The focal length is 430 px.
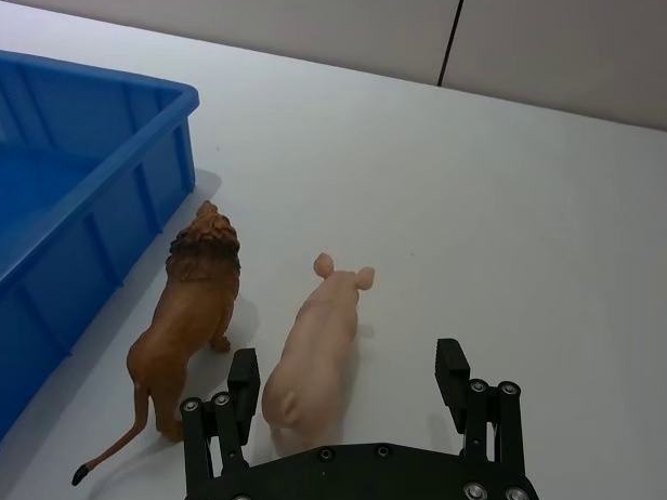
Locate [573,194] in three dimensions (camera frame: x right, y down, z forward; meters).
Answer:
(0.198, -0.046, 0.348)

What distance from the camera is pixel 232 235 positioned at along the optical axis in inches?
7.65

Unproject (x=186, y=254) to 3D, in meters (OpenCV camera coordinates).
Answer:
(-0.064, 0.002, 0.187)

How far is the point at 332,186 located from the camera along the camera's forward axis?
1.104 feet

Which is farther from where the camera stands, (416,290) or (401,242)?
(401,242)

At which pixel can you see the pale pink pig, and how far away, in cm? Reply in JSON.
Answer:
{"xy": [316, 356], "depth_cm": 17.6}

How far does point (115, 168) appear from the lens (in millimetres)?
211

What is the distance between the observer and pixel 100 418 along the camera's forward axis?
19.3 centimetres

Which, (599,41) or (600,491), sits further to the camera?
(599,41)

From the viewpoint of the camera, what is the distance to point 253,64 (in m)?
0.480

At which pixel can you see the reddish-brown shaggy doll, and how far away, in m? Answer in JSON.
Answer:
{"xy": [191, 313], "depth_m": 0.179}

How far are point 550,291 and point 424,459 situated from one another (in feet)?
0.663

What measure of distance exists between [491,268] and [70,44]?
20.14 inches

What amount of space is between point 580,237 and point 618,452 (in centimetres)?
15.8

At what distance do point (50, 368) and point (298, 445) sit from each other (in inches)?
4.88

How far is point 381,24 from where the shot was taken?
46.5cm

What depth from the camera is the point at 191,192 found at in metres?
0.313

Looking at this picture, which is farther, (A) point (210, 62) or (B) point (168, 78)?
(A) point (210, 62)

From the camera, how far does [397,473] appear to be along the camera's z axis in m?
0.105
